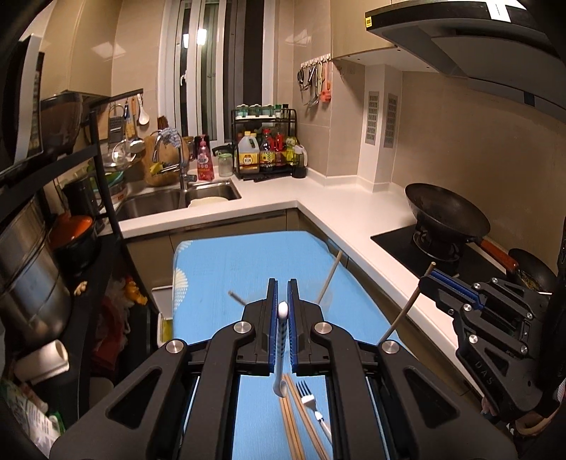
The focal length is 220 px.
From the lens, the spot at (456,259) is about 57.6 centimeters away.
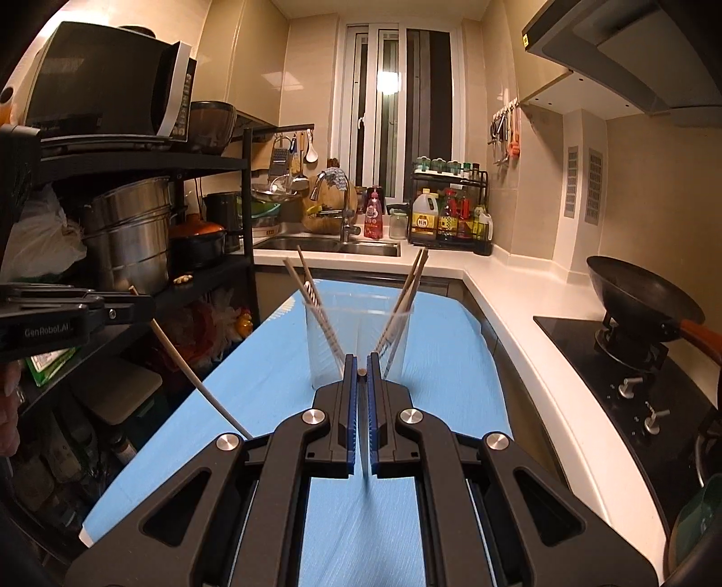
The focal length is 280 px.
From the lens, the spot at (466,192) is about 132.0 centimeters away.
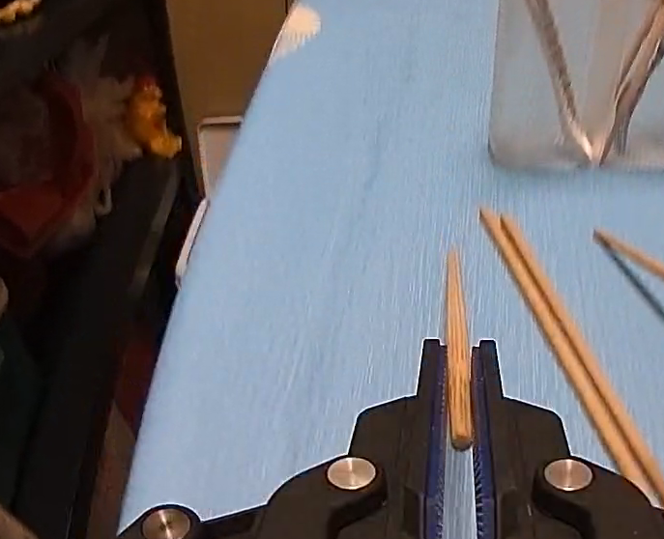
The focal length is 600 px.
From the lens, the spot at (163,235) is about 97.7 centimeters away.
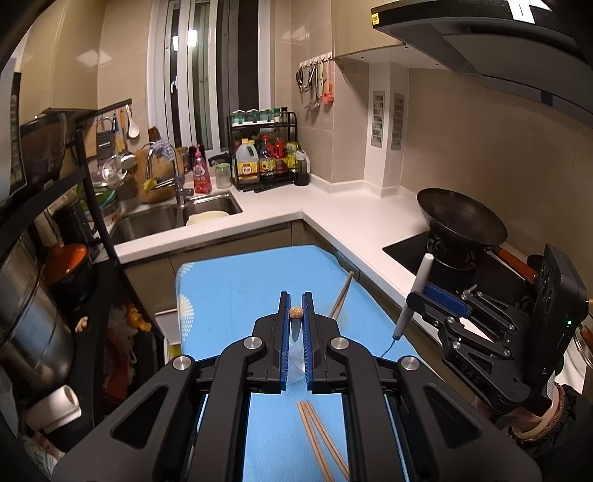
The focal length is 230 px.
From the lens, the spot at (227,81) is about 110.1 centimeters away.
